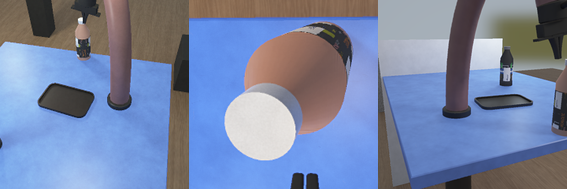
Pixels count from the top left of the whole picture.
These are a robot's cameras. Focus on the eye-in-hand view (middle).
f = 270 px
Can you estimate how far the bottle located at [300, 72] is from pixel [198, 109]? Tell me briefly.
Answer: Straight line: 24.0 centimetres.
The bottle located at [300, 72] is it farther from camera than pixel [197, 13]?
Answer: No.
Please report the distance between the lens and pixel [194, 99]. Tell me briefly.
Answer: 33.8 centimetres or so.
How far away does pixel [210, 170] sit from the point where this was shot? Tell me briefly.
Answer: It's roughly 36.7 centimetres from the lens.
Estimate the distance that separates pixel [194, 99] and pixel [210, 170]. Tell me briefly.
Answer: I'd say 10.0 centimetres.
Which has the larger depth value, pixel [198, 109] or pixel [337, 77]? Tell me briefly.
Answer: Pixel [198, 109] sits farther back.
